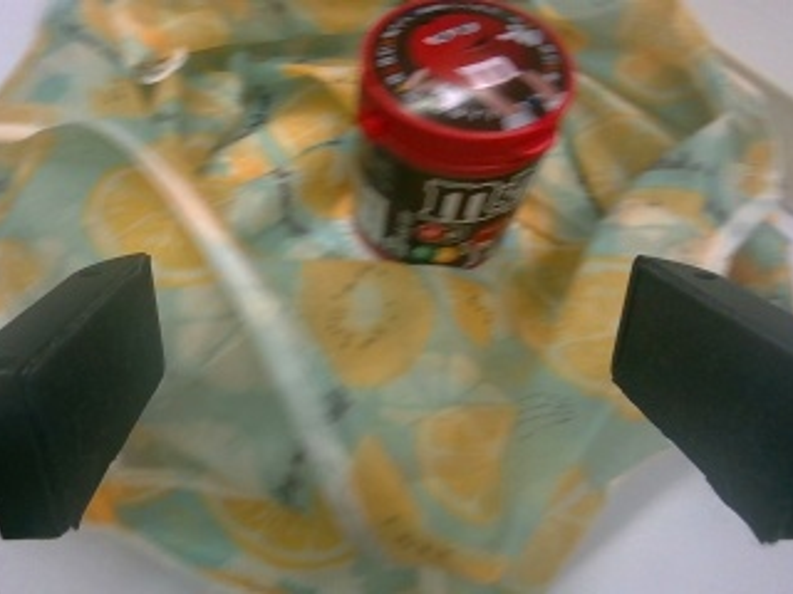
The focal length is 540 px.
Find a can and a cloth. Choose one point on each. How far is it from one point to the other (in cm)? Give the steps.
Can: at (467, 90), depth ≈ 15.2 cm
Cloth: at (318, 496), depth ≈ 12.4 cm
Offset across the image ≈ 11.2 cm
Depth offset = 15.2 - 12.4 = 2.8 cm
Straight-line distance = √(offset across the image² + depth offset²) = √(11.2² + 2.8²) = 11.5 cm
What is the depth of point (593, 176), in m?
0.219
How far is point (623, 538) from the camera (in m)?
0.167
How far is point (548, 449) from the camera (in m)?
0.134
